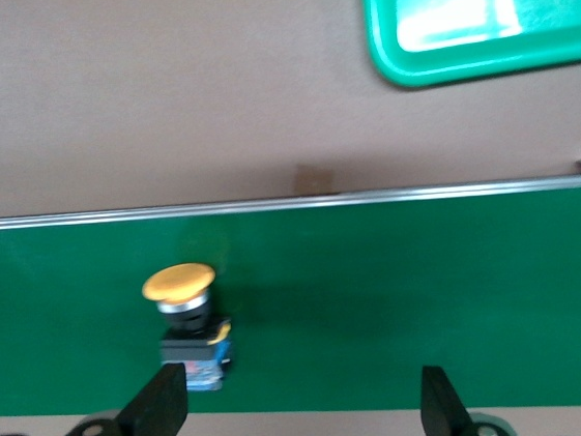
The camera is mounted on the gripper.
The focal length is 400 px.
From the hand's current position, the green tray at 445,31 is to the right.
In the wrist camera frame, the gripper points at the green tray at 445,31 by going up.
The image puts the green tray at 445,31 at a depth of 10 in.
